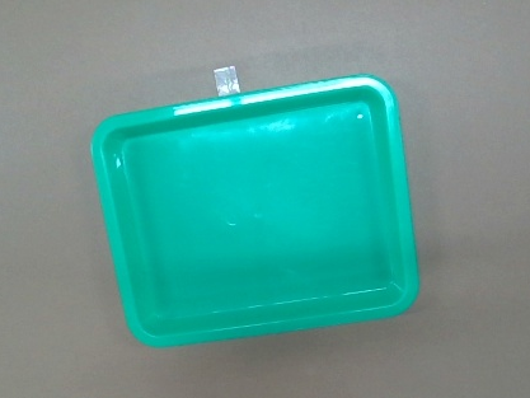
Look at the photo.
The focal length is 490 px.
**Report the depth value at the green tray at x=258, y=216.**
56.6 centimetres

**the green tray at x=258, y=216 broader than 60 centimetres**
No

